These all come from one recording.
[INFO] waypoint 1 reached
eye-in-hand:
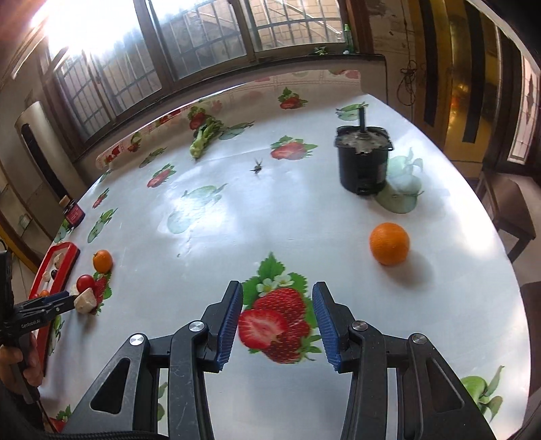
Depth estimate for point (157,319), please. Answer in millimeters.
168 mm
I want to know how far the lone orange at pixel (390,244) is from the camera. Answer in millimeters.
141 mm
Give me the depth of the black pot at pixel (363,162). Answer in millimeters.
186 mm
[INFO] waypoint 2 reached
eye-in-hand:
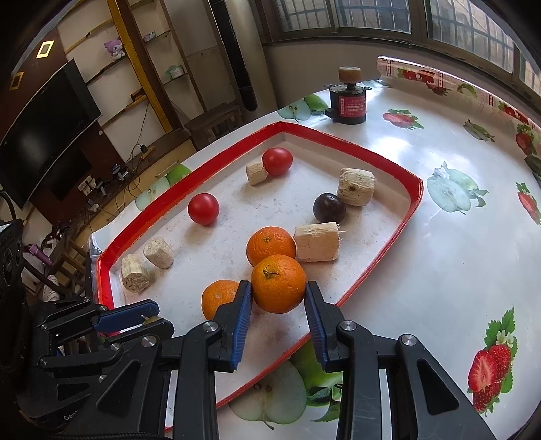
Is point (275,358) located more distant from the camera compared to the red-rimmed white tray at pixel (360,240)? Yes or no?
no
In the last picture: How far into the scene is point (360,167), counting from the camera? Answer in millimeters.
201 mm
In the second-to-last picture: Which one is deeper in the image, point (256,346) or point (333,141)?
point (333,141)
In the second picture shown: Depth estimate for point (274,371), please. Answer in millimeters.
120 mm
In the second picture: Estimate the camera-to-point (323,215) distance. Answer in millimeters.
166 mm
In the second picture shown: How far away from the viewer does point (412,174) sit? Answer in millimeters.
153 mm
